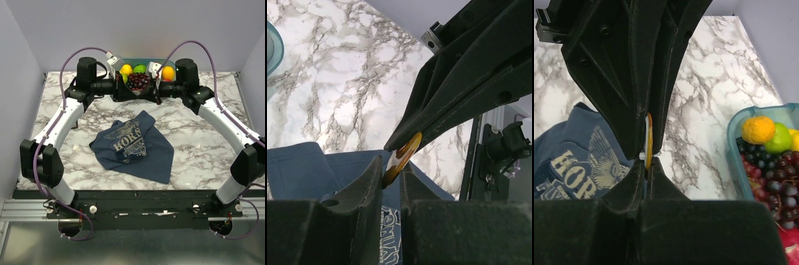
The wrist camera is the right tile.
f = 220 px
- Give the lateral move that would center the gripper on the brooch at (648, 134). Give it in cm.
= right: 0.1
